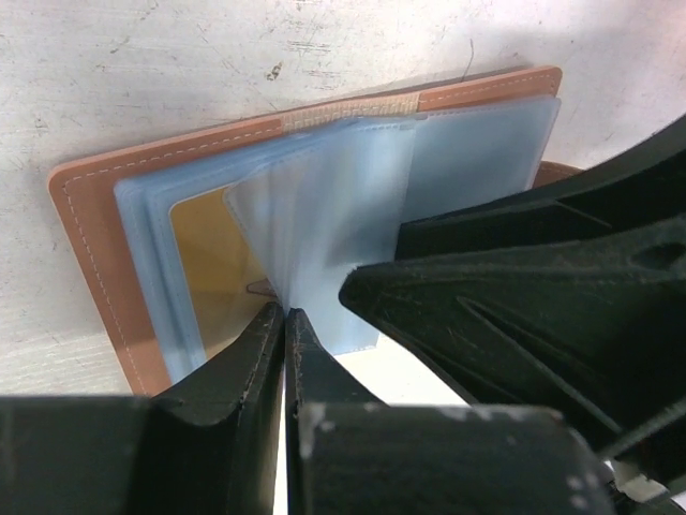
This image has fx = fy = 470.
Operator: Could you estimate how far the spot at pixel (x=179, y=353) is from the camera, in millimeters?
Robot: 148 mm
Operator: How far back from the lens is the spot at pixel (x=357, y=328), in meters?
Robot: 0.175 m
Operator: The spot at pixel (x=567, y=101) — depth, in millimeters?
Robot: 185 mm
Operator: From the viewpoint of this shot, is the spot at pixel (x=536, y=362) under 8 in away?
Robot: Yep
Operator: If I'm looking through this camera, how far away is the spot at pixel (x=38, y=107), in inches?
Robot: 3.6 in
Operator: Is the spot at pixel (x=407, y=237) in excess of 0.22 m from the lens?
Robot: Nope
